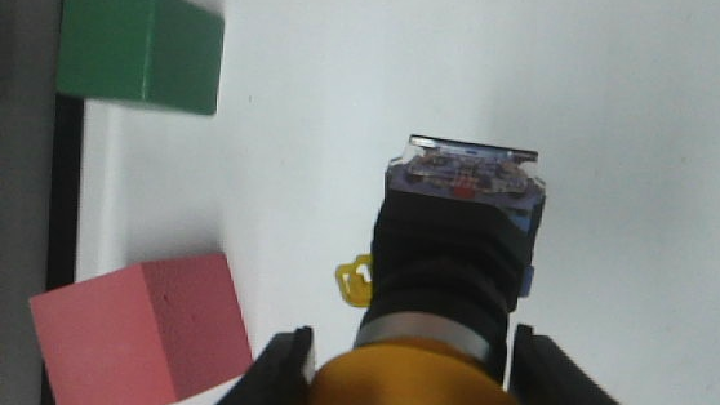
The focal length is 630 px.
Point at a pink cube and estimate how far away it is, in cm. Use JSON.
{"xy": [142, 337], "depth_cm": 25.8}
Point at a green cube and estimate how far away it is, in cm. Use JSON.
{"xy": [138, 44], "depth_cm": 26.8}
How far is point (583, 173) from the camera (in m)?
0.263
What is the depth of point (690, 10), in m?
0.250
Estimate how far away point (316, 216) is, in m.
0.300
